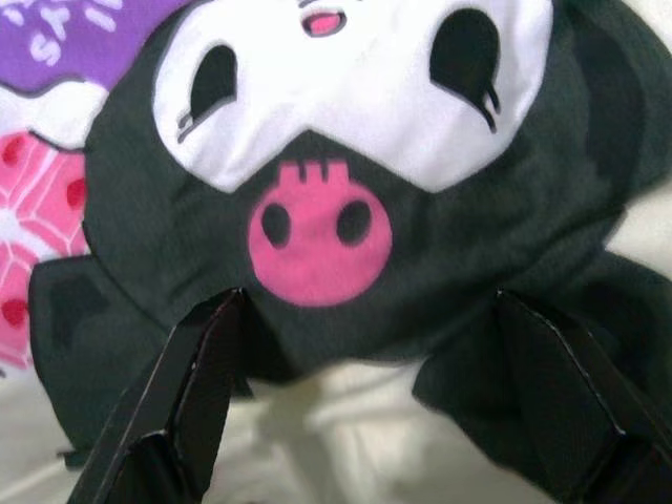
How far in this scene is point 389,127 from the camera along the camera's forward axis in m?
0.099

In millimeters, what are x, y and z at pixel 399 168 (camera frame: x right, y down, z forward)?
(15, -18, 100)

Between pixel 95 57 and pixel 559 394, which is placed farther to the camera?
pixel 95 57

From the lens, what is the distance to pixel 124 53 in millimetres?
121

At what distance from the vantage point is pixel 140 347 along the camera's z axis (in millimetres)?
116

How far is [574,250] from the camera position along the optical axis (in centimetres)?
9.7

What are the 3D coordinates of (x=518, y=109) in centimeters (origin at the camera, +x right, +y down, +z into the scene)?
(4.3, -3.2, 10.0)

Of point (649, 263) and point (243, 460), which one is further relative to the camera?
point (243, 460)

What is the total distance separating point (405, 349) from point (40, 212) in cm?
10.9

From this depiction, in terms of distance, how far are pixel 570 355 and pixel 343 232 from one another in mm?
54

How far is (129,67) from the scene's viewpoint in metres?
0.120

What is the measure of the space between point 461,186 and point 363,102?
0.030 m

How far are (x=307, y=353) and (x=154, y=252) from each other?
0.048 metres

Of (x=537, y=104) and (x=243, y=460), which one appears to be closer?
(x=537, y=104)

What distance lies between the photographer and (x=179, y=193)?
0.111 metres

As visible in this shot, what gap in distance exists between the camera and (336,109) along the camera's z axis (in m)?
0.101

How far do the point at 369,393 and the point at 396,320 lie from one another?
0.78 inches

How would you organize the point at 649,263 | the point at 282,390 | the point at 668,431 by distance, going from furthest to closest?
the point at 282,390, the point at 649,263, the point at 668,431

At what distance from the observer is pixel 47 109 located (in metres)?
0.127

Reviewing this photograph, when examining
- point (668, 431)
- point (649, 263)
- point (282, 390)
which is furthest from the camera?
point (282, 390)

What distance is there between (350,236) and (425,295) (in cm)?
2.3

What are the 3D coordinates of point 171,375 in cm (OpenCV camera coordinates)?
(-2.8, 2.2, 7.2)

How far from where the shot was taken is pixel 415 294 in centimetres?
10.3
